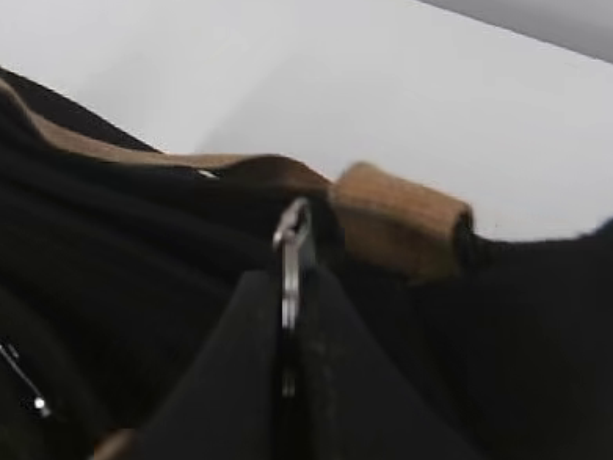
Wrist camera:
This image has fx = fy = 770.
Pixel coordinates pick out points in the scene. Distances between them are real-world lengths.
Straight-line distance, the spot at (54,51) to the spot at (215,105): 4.7 in.
Ranking the spot at (366,434) and the spot at (101,8) by depth, the farther comes out as the spot at (101,8).
From where the picture was taken, the spot at (80,18) is about 18.6 in away.
Of the spot at (155,454) and the spot at (54,51), the more distant from the viewpoint is the spot at (54,51).
The image puts the spot at (215,105) at a depth of 16.5 in.
From the viewpoint of this photo, the spot at (135,116) is 16.6 in away.
